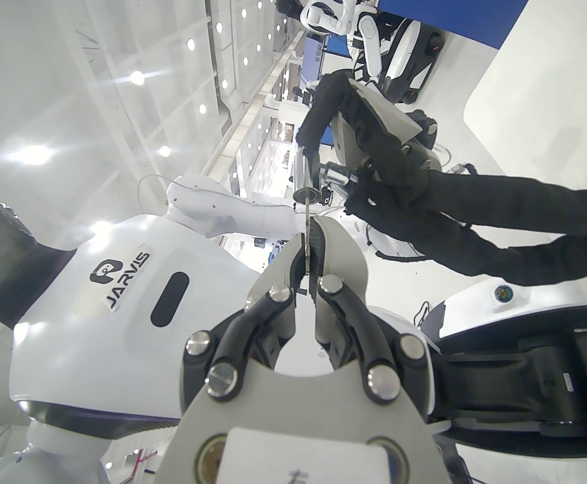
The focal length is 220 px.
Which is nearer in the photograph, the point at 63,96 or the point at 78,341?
the point at 78,341

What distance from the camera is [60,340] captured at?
216mm

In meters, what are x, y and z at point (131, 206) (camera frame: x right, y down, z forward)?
(-2.581, -0.416, 3.435)

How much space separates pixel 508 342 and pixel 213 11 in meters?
5.89

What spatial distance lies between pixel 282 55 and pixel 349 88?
7.47 m

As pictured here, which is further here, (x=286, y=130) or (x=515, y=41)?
(x=286, y=130)

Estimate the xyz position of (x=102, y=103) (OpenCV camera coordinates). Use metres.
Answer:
(-2.447, -1.639, 2.633)

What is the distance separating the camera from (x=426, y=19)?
2.541 ft

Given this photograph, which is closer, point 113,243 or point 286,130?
point 113,243

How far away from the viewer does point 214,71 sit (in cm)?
443.0

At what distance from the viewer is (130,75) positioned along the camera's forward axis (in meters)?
2.89

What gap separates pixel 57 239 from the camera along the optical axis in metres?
2.53

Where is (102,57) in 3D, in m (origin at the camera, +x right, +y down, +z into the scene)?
(-2.373, -2.157, 2.477)

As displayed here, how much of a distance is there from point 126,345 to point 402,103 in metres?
2.43

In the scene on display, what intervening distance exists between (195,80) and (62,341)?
5065mm

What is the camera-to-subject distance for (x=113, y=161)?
300.1cm

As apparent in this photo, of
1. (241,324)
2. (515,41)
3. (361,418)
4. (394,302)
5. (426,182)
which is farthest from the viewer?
(394,302)

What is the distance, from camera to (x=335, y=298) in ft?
0.27

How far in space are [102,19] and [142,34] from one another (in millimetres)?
607

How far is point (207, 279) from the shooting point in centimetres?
32.4

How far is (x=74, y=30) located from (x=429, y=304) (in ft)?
13.96

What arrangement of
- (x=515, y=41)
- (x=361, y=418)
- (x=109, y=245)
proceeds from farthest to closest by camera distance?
(x=515, y=41) > (x=109, y=245) > (x=361, y=418)

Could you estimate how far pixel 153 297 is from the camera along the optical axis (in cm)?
26.2
